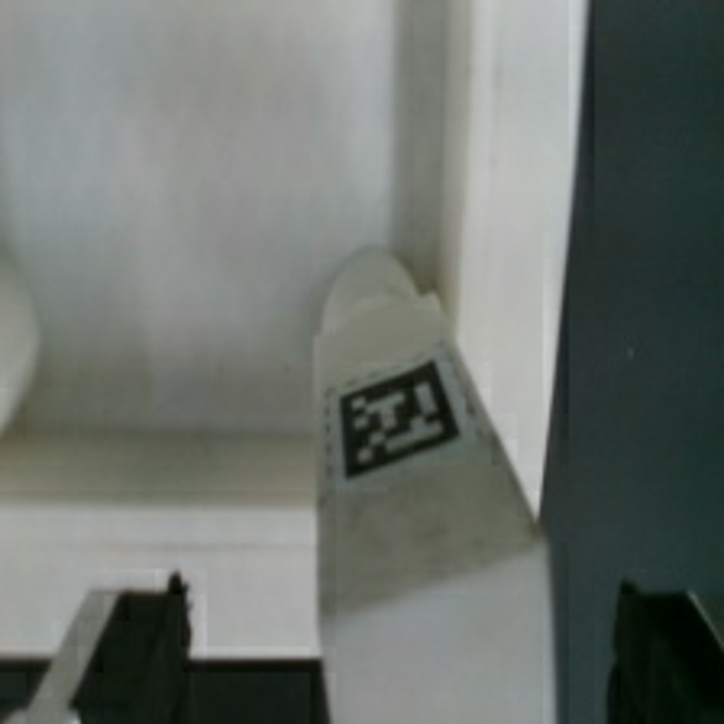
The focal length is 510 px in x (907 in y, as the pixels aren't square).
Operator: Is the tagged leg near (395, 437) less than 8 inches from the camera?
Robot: yes
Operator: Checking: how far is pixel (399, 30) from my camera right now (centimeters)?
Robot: The depth is 14.0 centimeters.
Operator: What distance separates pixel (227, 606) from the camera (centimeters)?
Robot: The depth is 13.9 centimeters.
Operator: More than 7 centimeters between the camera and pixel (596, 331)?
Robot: yes
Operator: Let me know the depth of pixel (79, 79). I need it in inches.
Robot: The camera is 5.3 inches from pixel (79, 79).
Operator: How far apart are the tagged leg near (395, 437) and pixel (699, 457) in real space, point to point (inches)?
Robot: My estimate is 5.7 inches.
